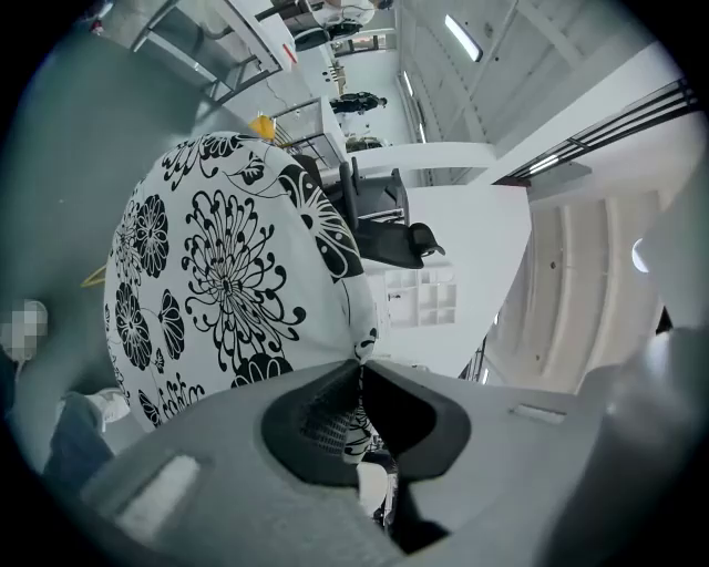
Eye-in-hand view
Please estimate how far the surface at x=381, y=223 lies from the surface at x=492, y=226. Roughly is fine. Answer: Estimated: 2.6 m.
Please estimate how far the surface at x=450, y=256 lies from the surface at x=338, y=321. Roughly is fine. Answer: Estimated: 2.9 m.
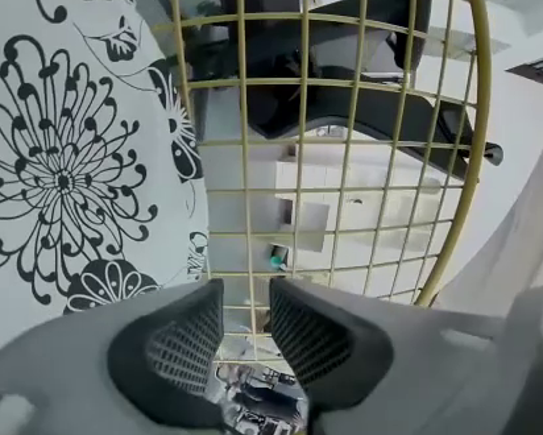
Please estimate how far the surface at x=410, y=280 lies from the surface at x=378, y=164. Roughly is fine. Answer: Estimated: 1.7 m.
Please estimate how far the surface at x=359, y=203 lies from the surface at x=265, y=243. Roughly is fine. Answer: Estimated: 1.2 m.
